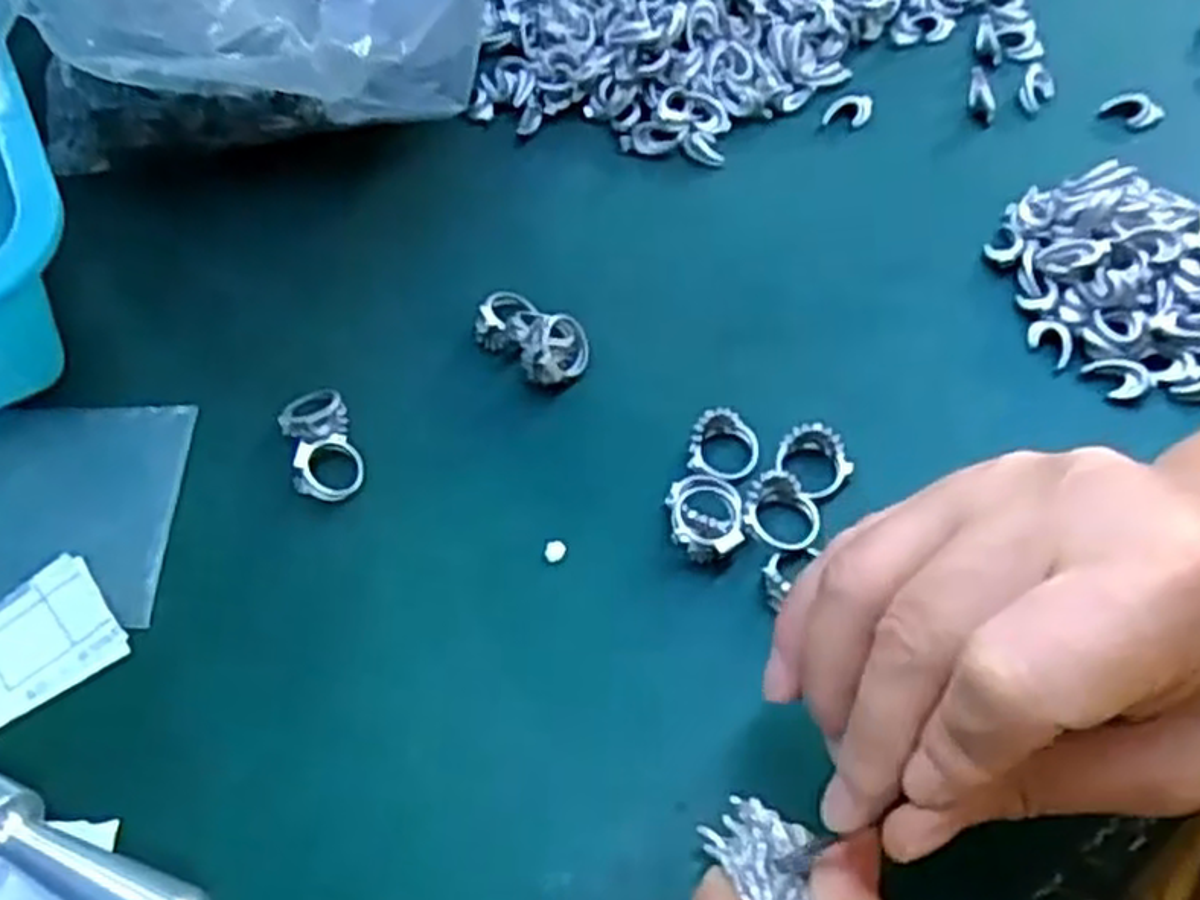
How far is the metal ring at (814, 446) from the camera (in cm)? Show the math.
Opposite edges: (784, 436), (845, 485)
Real span ≈ 2.4 cm
Apparent span = √((845 − 784)² + (485 − 436)²) = 78 px
Focal length ≈ 1050 px
Depth = focal length × real span ÷ apparent span = 1050 × 2.4 ÷ 78 = 32.3 cm
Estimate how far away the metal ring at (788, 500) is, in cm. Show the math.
Opposite edges: (782, 472), (783, 551)
Real span ≈ 2.4 cm
Apparent span = √((783 − 782)² + (551 − 472)²) = 79 px
Depth = focal length × real span ÷ apparent span = 1050 × 2.4 ÷ 79 = 31.9 cm
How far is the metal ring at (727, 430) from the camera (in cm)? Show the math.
Opposite edges: (723, 407), (724, 481)
Real span ≈ 2.3 cm
Apparent span = √((724 − 723)² + (481 − 407)²) = 74 px
Depth = focal length × real span ÷ apparent span = 1050 × 2.3 ÷ 74 = 32.6 cm
